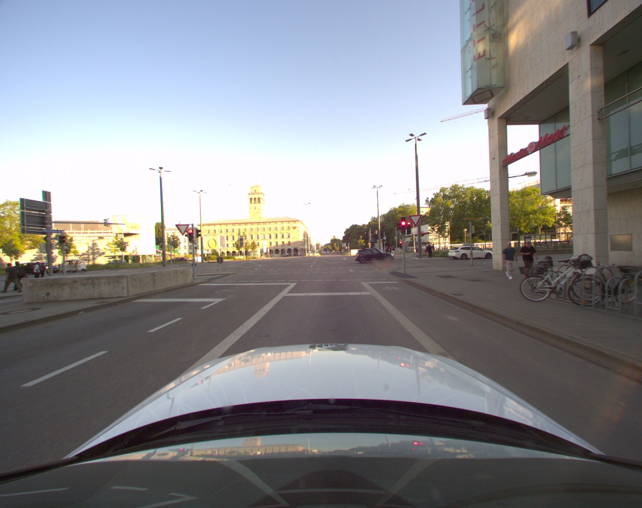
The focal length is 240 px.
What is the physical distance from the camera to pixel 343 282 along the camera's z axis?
39.6 feet

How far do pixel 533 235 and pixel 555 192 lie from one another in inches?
1895

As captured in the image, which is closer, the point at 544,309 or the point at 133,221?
the point at 544,309

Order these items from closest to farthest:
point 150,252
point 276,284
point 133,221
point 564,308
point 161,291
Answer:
1. point 564,308
2. point 161,291
3. point 276,284
4. point 133,221
5. point 150,252

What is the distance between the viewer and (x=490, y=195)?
50.3 feet

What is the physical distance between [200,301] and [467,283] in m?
10.4

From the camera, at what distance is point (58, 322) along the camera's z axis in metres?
5.65

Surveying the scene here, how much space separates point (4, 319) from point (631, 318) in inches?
544

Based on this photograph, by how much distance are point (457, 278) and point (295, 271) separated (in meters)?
11.1

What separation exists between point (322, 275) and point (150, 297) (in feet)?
31.3

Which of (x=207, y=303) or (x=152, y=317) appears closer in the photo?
(x=152, y=317)

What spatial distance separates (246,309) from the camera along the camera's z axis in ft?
22.0

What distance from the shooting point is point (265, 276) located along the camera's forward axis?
1562 cm

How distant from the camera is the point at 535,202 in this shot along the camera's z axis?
223 ft

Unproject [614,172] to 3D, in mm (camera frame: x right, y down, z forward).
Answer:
(13848, -3764, 11504)

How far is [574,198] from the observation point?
1018cm

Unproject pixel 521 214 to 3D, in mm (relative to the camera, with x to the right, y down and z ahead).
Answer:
(57658, -11109, 70837)

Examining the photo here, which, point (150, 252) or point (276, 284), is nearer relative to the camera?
point (276, 284)

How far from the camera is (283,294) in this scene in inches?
353

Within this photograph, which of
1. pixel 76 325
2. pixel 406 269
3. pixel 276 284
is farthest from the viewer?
pixel 406 269

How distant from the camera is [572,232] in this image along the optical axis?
33.7 feet

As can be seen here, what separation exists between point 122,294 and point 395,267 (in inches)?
709

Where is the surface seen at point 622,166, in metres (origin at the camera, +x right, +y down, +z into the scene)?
(13.88, -3.94, 11.22)
